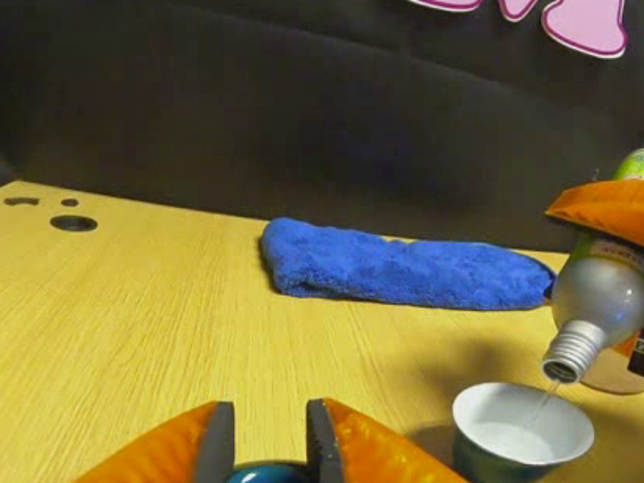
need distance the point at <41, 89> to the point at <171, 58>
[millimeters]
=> ~168 millimeters
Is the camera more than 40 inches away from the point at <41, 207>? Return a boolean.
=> false
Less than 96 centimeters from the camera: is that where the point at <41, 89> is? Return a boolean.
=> true
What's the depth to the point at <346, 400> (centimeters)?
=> Estimated at 29.8 centimeters.
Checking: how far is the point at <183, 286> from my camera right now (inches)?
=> Maybe 16.4 inches.
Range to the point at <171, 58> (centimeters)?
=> 50.3 centimeters from the camera.
